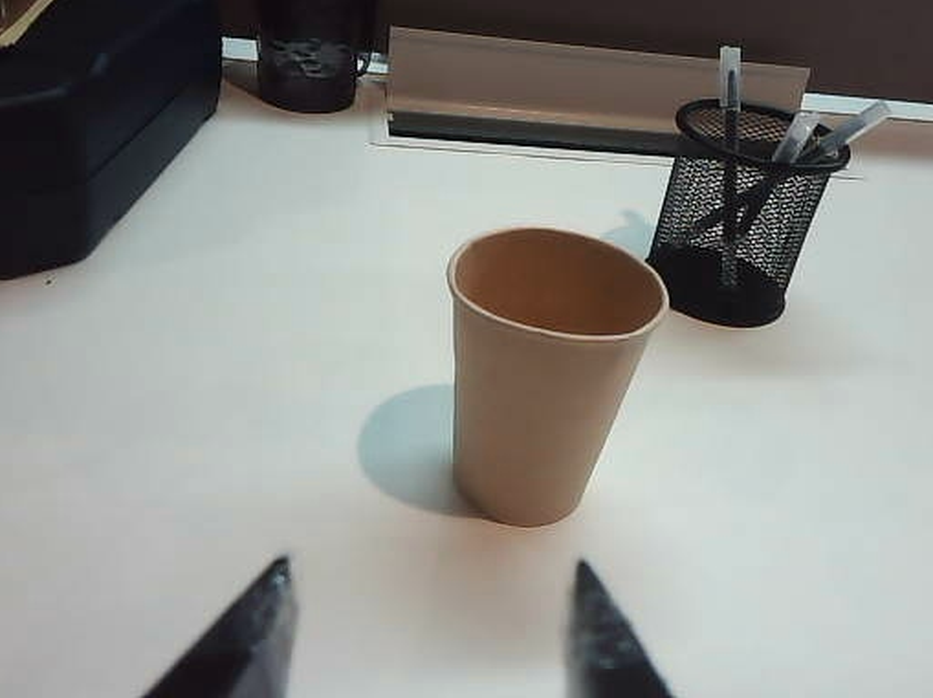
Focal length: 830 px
Should the TCP slide left or right to align with the pen container at (x=745, y=213)? right
Determine the axial distance between the fingertips and the pen container at (x=745, y=213). In cm, please. 31.8 centimeters
Operator check: the beige paper cup at (x=552, y=369) left or right of TCP? right
Along the gripper's pointing direction, would the beige paper cup at (x=552, y=369) lie beyond a 7 centimeters advance? yes
